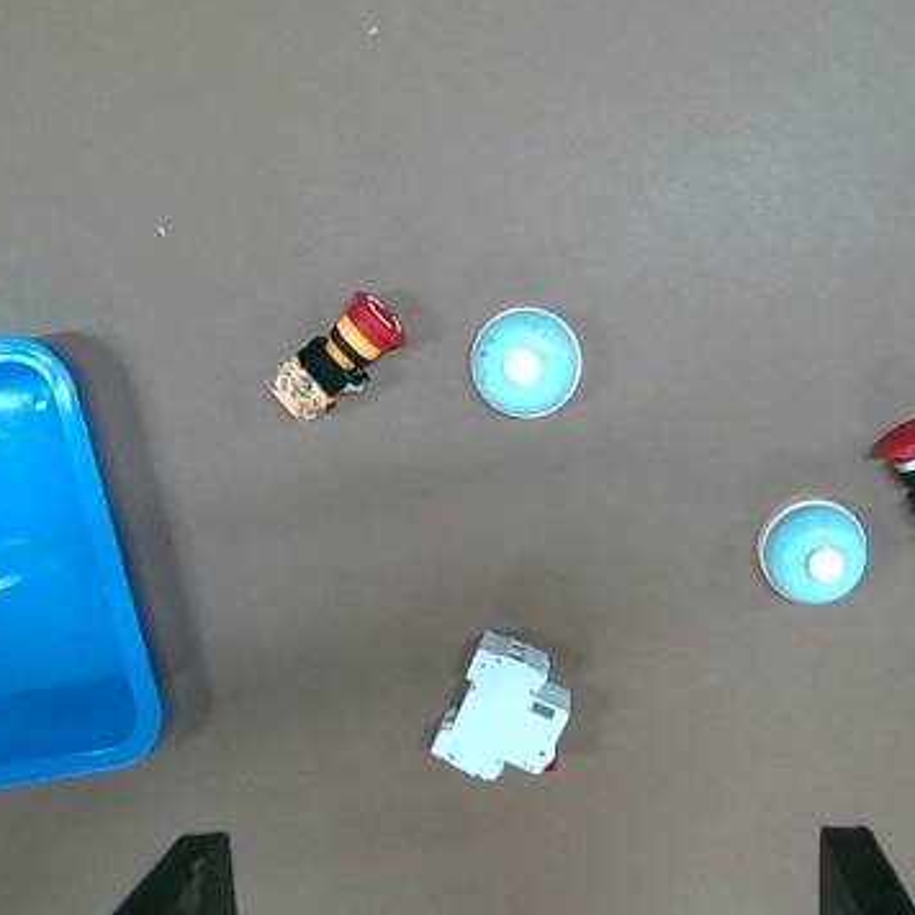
Does the white breaker have a width larger than 100 mm? True or false? false
